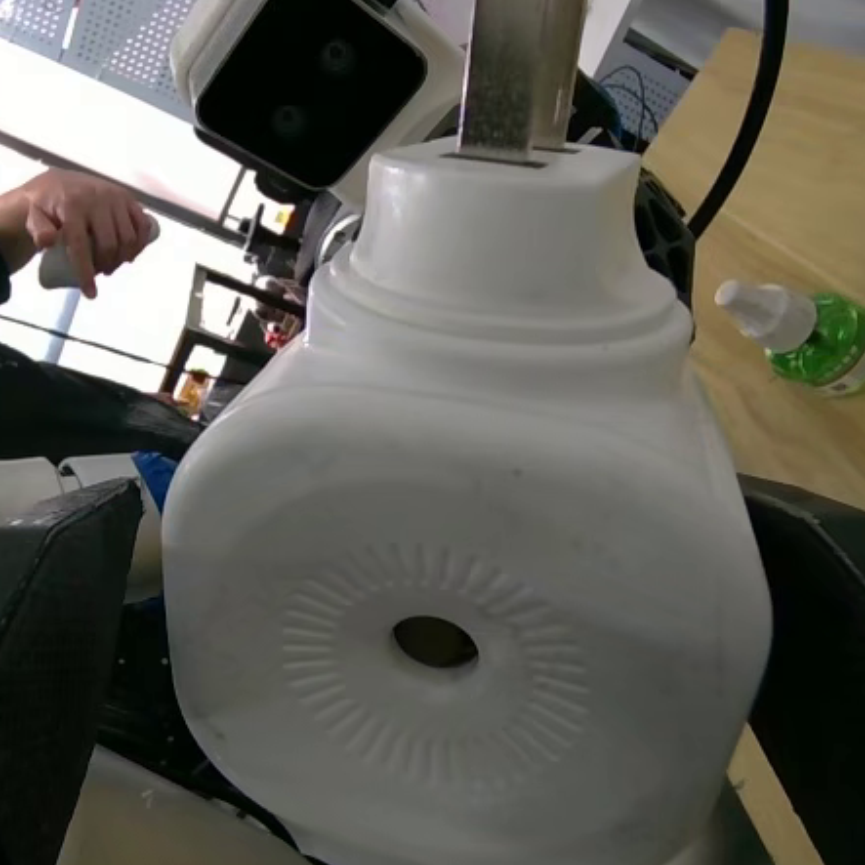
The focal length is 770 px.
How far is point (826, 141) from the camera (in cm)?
43.1
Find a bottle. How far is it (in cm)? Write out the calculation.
Location: (824, 344)
Edge pixels: (780, 376), (814, 295)
Size in pixels = √((814 − 780)² + (376 − 295)²) = 88 px
Actual size ≈ 4.3 cm
Depth = focal length × actual size / size in pixels = 770 × 4.3 / 88 = 37.6 cm
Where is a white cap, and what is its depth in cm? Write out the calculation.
Location: (772, 315)
Edge pixels: (719, 288), (809, 334)
Size in pixels = √((809 − 719)² + (334 − 288)²) = 101 px
Actual size ≈ 4.7 cm
Depth = focal length × actual size / size in pixels = 770 × 4.7 / 101 = 35.8 cm
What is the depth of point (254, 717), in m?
0.086
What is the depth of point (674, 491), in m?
0.064
